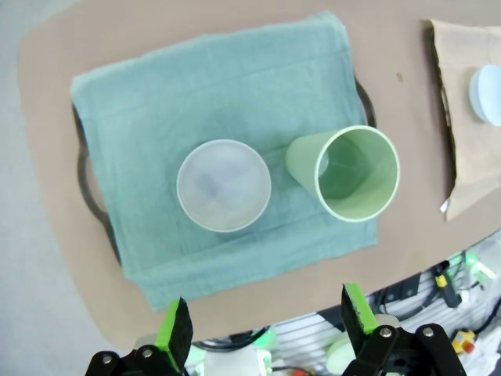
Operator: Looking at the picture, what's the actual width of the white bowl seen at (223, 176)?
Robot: Approximately 4.9 inches.
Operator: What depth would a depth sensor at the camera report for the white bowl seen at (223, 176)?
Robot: Approximately 14.8 inches.
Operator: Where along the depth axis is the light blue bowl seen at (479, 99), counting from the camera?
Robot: Approximately 14.7 inches.
